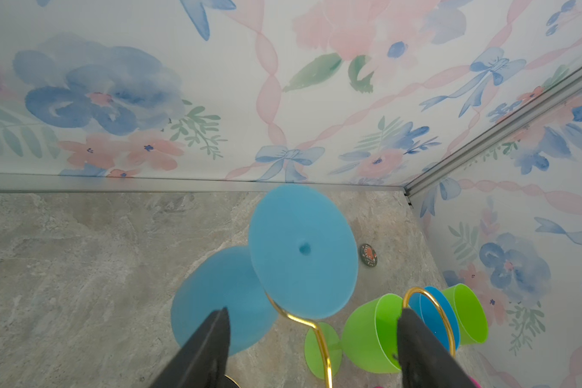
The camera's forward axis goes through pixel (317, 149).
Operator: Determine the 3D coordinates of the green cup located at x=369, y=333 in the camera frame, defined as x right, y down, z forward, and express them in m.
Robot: (0.069, 0.197, 0.351)
